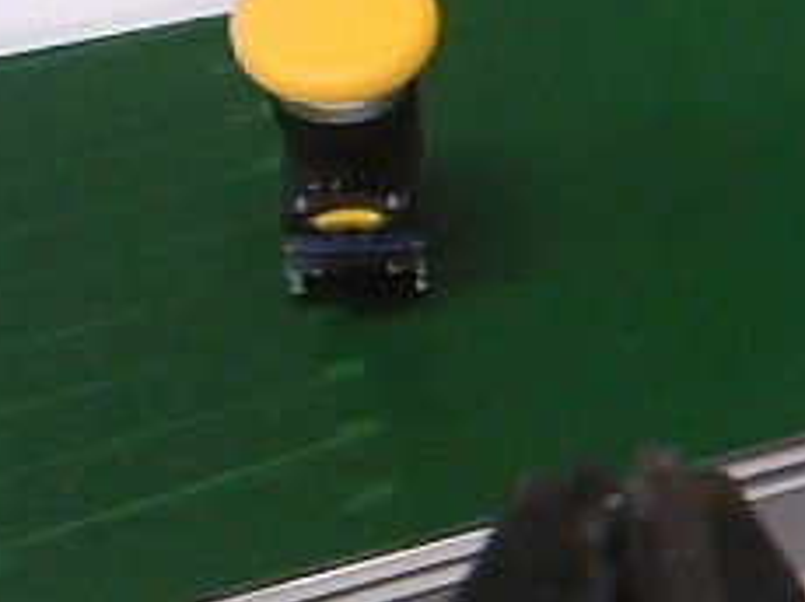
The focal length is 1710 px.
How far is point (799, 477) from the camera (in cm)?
36.5
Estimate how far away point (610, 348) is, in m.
0.365
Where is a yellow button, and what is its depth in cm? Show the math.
Location: (330, 26)
Edges: (232, 22), (439, 22)
Size in pixels = 439 - 232 = 207 px
Actual size ≈ 3.7 cm
Distance from the camera = focal length * actual size / size in pixels = 1710 * 3.7 / 207 = 30.6 cm
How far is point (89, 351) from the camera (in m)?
0.358
